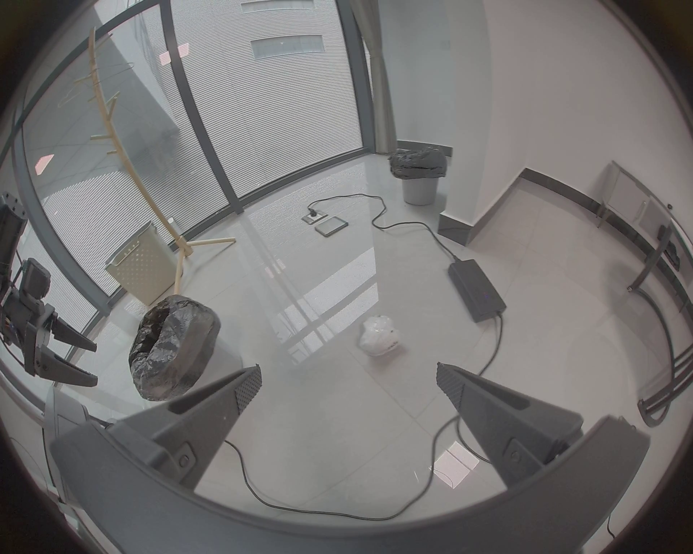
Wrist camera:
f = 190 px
So how far is the surface at (301,356) from the surface at (247,130) in mm? Roughly is fine. Just the number. -> 1600
So how far is the surface at (199,154) from the surface at (366,366) in mm? Roughly is fine. Just the number. -> 1689
So how far is the surface at (283,117) from the surface at (240,145) in mm? Roughly is fine. Just the number. -> 423
What's the camera-distance offset of the surface at (283,117) beyond the surface at (199,154) in mm? Roughly is fine. Just the number. -> 208
